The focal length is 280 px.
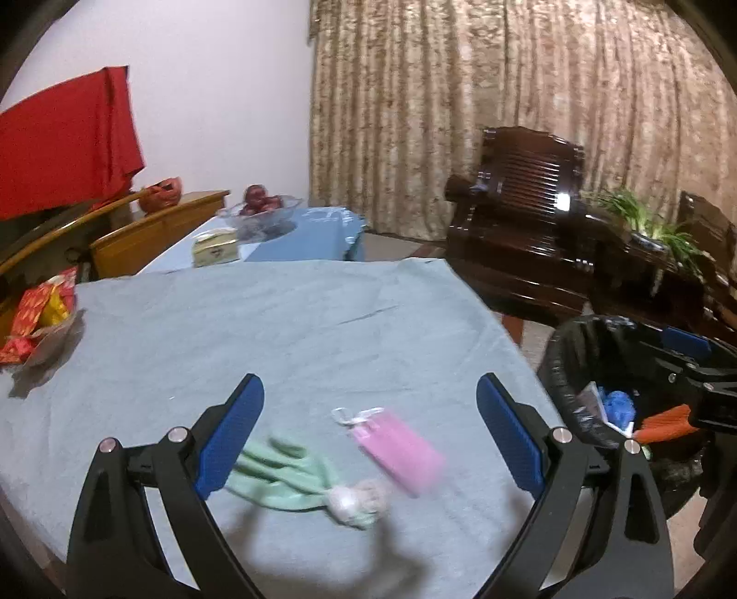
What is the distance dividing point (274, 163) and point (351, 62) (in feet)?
3.712

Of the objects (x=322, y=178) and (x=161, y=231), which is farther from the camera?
(x=322, y=178)

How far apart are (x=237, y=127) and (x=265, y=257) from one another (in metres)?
1.648

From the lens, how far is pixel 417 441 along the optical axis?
219 mm

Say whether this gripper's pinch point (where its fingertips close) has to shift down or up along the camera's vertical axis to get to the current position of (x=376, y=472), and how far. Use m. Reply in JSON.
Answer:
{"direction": "down", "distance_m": 0.114}

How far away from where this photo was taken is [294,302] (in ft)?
1.504

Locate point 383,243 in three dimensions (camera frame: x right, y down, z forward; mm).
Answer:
(96, -469, 2203)

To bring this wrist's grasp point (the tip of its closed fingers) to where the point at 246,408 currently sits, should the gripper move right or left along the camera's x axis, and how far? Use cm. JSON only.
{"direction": "left", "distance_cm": 4.7}

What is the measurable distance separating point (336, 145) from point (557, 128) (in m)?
1.800

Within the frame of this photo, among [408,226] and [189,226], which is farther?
[408,226]

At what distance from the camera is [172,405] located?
0.259m

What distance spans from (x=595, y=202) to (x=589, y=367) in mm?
1688

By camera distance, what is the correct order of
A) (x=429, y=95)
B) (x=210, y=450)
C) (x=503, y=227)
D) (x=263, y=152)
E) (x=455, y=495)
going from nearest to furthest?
1. (x=210, y=450)
2. (x=455, y=495)
3. (x=503, y=227)
4. (x=429, y=95)
5. (x=263, y=152)

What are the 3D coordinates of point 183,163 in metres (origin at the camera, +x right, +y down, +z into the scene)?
(-1.174, -0.871, 1.327)

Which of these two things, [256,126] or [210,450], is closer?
[210,450]

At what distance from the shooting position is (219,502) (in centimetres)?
17.5

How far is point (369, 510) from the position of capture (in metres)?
0.168

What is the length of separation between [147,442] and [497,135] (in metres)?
2.068

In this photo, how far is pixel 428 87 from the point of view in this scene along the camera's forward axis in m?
1.666

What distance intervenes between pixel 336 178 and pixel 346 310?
2246 millimetres

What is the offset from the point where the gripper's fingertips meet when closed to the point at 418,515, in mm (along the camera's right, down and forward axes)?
(38, 136, 48)

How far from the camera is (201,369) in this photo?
0.315m

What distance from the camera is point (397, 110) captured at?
1.859 m

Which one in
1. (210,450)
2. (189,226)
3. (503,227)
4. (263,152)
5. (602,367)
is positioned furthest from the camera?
(263,152)

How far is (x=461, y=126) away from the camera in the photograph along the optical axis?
66.79 inches

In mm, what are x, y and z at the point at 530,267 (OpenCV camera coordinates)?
(751, -163, 1175)

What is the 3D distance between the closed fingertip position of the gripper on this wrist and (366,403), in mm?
170
